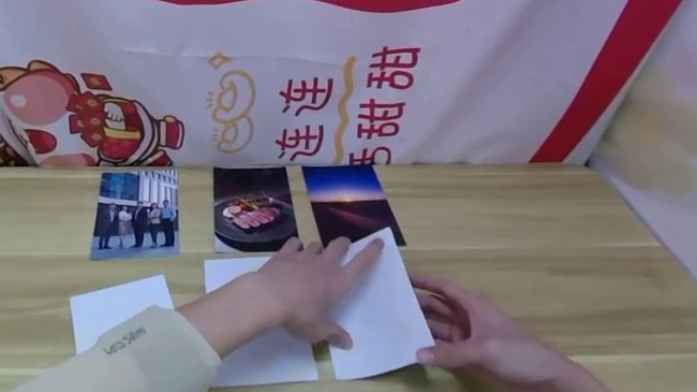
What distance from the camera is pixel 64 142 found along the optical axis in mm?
625

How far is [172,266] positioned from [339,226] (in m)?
0.209

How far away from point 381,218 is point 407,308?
0.552ft

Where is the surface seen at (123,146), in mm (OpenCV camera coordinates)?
(-309, -72, 668)

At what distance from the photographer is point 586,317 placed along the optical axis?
643mm

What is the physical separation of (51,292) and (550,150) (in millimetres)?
699

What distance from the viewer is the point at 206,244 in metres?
0.609

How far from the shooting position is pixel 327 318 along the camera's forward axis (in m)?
0.523

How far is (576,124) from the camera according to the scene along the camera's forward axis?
30.63 inches

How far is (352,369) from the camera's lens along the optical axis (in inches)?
20.97

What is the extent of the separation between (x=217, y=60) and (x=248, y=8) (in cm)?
7.8

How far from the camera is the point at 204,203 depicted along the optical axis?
65.2cm

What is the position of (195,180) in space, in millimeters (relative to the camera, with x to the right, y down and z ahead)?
(-205, -20, 674)

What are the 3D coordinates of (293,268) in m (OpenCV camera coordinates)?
(-0.054, 0.076, 0.503)

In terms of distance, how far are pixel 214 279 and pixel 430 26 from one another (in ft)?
1.351

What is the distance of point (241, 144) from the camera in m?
0.684

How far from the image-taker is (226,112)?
0.631 metres
